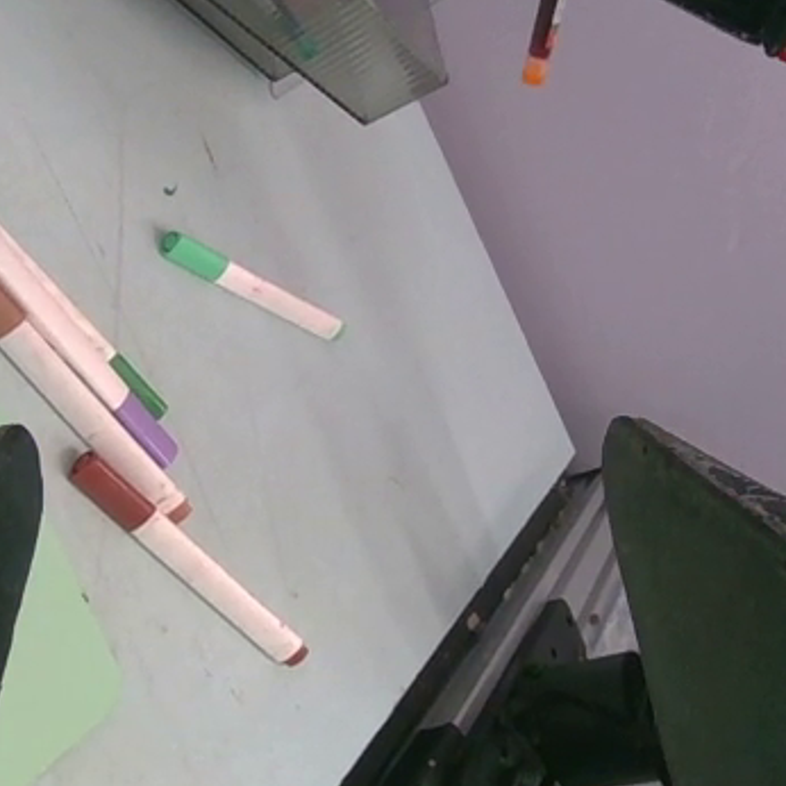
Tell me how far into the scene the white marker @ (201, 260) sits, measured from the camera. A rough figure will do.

42 cm

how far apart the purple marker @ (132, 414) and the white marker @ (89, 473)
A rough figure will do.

3 cm

